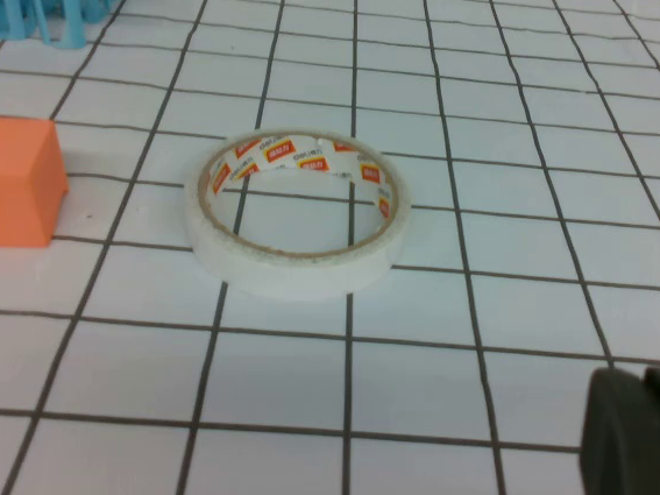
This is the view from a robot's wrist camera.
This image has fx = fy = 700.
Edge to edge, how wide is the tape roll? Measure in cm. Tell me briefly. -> My estimate is 9.1 centimetres.
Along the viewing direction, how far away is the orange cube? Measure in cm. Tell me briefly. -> Maybe 25.4 centimetres.
